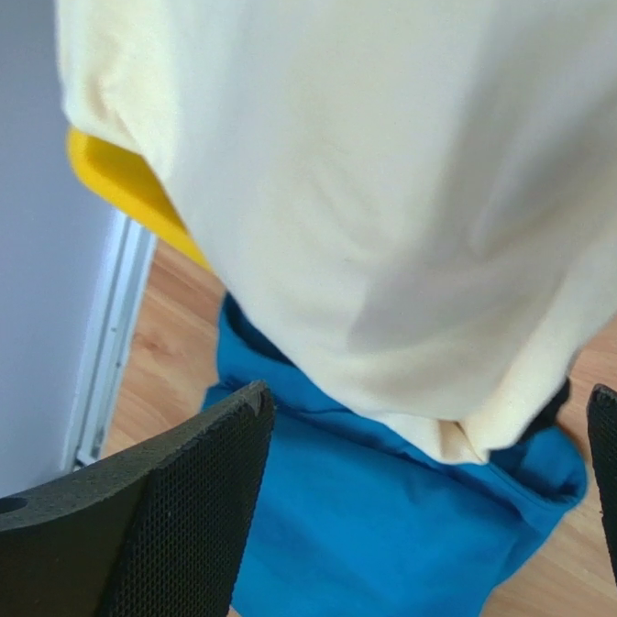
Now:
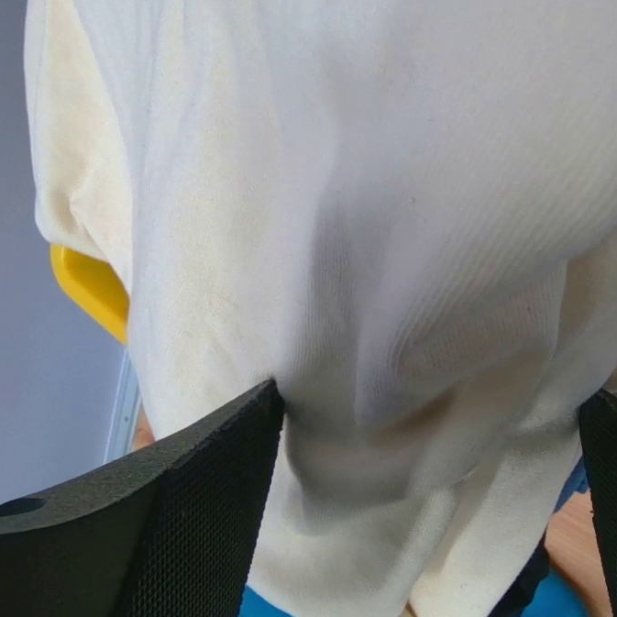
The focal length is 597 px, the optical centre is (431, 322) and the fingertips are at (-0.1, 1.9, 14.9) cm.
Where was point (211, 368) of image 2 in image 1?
[312, 215]
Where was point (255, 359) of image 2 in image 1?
[360, 207]
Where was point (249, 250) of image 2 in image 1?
[372, 98]
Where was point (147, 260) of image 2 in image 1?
[251, 115]
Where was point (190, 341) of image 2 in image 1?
[293, 190]
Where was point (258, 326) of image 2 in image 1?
[367, 174]
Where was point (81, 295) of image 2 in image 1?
[99, 183]
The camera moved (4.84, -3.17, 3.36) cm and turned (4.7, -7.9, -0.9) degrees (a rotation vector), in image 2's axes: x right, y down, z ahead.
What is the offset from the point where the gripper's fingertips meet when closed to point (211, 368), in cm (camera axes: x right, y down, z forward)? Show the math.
In image 1: (312, 215)
Lens distortion: small
Corrected for the turn = (312, 215) rotated by (-4.7, 7.9, 0.9) degrees = (398, 265)
Disparity in x = 398 - 211 = 187 px
Pixels from centre = 398 - 431 = -33 px
Depth = (focal length · move right - pixels from centre · move ahead) / disparity = (597 · 4.84 - (-33) · 3.36) / 187 = (2889.48 - (-110.88)) / 187 = 3000.36 / 187 = 16.0 cm
Right of the camera = (x - centre x) · depth / focal length = (211 - 431) · 16.0 / 597 = -5.9 cm
Down from the camera = (y - centre y) · depth / focal length = (368 - 322) · 16.0 / 597 = 1.2 cm
From the fingertips = (right, down, depth) - fingertips = (-5.9, 1.2, 16.0) - (-0.1, 1.9, 14.9) = (-5.8, -0.7, 1.1) cm
If I closed now, would that point be between the fingertips? no
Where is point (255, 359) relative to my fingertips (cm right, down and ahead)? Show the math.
In image 1: (360, 207)
Lens distortion: small
Corrected for the turn = (360, 207) rotated by (-4.7, 7.9, 0.9) degrees = (444, 257)
Disparity in x = 444 - 255 = 189 px
Pixels from centre = 444 - 431 = 13 px
Depth = (focal length · move right - pixels from centre · move ahead) / disparity = (597 · 4.84 - 13 · 3.36) / 189 = (2889.48 - 43.68) / 189 = 2845.8 / 189 = 15.1 cm
Right of the camera = (x - centre x) · depth / focal length = (255 - 431) · 15.1 / 597 = -4.5 cm
Down from the camera = (y - centre y) · depth / focal length = (359 - 322) · 15.1 / 597 = 0.9 cm
From the fingertips = (right, down, depth) - fingertips = (-4.5, 0.9, 15.1) - (-0.1, 1.9, 14.9) = (-4.4, -1.0, 0.2) cm
If I closed now, would that point be between the fingertips? maybe
